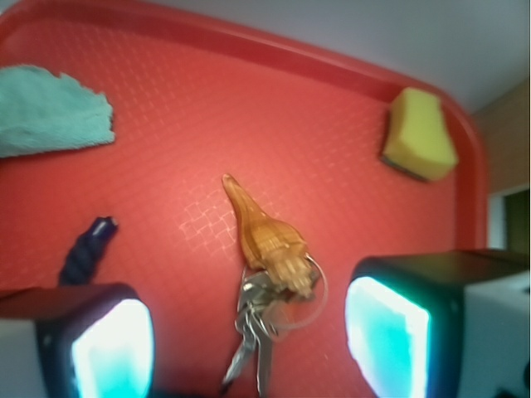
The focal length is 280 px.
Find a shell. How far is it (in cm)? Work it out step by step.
Pixel: (274, 246)
Edges: (246, 260), (278, 221)
Apparent span = sqrt((278 - 246)^2 + (260 - 221)^2) = 50 px
True span: about 2.8 cm
Distance = focal length * true span / apparent span = 280 * 2.8 / 50 = 15.7 cm
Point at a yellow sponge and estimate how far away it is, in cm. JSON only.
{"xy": [419, 148], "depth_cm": 18.0}
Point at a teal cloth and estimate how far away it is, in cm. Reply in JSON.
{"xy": [48, 114], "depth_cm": 16.7}
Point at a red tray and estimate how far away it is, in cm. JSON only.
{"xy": [212, 97], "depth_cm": 19.4}
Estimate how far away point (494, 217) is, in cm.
21.4
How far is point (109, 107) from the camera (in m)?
0.17
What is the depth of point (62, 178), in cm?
16.7
